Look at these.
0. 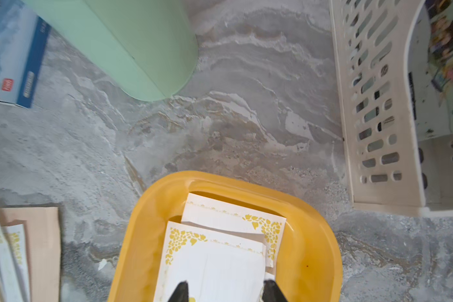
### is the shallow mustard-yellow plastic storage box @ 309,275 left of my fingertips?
no

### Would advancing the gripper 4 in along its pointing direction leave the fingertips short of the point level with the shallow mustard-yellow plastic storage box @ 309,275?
no

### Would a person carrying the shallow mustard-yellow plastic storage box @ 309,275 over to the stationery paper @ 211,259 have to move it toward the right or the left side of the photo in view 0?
left

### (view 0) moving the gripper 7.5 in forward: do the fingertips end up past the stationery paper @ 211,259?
yes

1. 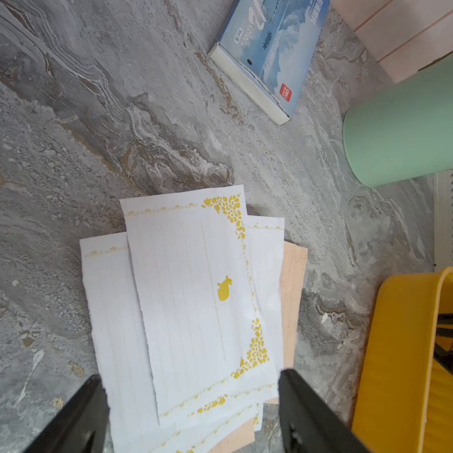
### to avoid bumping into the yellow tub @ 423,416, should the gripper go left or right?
left

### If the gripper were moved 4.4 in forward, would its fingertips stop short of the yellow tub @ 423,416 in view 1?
no

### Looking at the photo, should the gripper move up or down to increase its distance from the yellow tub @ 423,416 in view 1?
up

